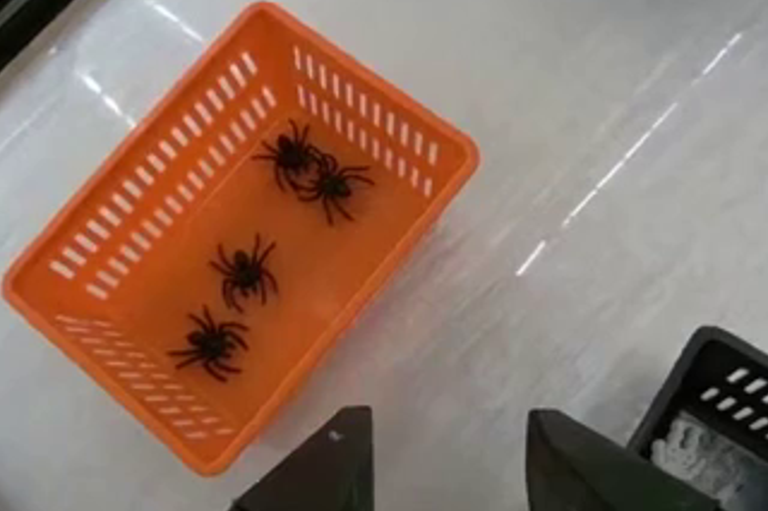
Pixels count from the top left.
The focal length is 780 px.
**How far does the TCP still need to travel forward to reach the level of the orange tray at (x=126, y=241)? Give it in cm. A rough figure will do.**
21 centimetres

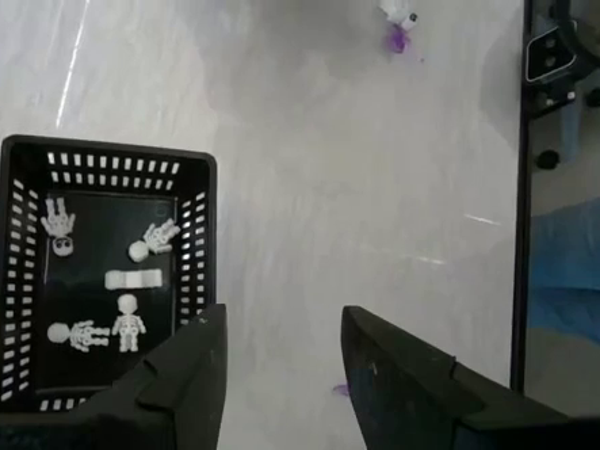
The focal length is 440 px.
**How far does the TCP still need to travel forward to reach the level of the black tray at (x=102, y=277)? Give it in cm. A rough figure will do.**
15 centimetres

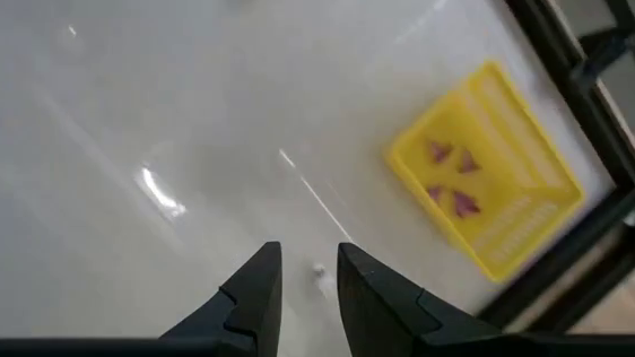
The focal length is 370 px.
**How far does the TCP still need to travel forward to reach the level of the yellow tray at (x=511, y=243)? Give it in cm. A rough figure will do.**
19 centimetres

